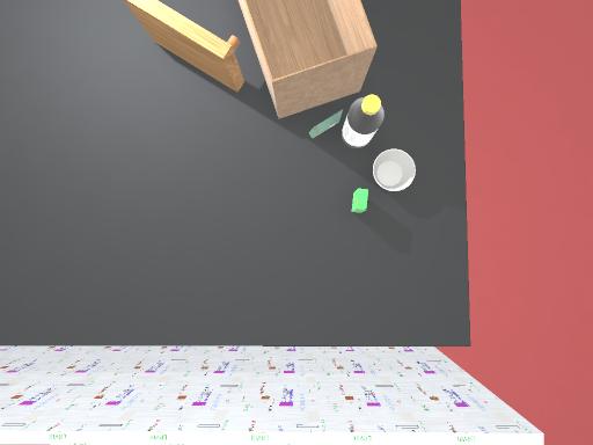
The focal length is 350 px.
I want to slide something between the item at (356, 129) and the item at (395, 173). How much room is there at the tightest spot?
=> 35 mm
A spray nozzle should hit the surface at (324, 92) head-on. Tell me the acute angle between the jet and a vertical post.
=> 90 degrees
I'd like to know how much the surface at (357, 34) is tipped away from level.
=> 90 degrees
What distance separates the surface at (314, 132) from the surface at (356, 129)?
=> 106 mm
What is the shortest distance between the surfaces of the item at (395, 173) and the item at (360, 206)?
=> 27 mm
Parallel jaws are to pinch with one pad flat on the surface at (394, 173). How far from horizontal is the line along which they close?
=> 90 degrees
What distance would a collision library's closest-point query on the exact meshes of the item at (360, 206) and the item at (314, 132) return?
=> 144 mm
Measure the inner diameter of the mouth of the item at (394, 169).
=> 80 mm
